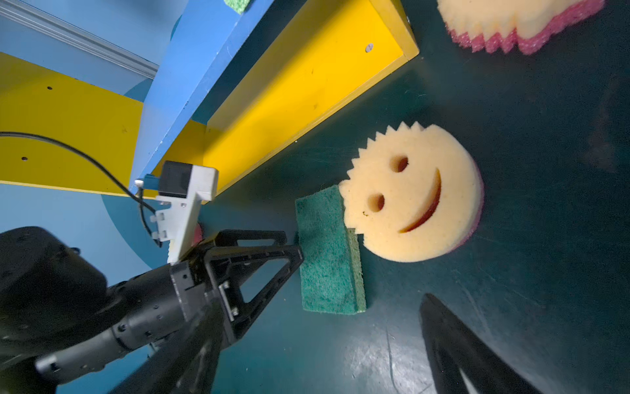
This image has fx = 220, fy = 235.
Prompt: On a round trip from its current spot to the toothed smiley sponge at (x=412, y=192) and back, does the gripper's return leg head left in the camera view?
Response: Yes.

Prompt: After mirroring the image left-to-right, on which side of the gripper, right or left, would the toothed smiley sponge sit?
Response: Left.

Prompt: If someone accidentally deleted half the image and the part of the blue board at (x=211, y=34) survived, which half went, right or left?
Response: Right.

